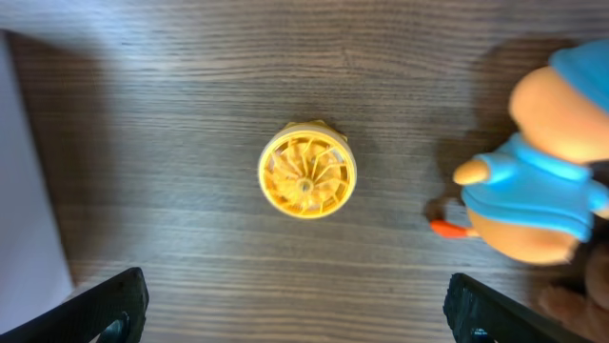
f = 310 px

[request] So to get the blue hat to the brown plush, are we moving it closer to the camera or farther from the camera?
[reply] Farther
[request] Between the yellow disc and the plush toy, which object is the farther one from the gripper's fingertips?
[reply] The plush toy
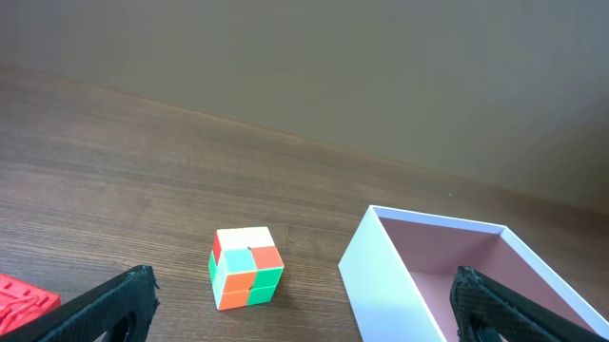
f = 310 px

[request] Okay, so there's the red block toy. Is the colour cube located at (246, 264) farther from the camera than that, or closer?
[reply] Farther
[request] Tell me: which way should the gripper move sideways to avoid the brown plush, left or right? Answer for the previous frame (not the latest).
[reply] Left
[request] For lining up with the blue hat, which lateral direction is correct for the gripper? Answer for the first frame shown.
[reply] Right
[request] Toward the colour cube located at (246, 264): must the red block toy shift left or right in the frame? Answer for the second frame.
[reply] Right
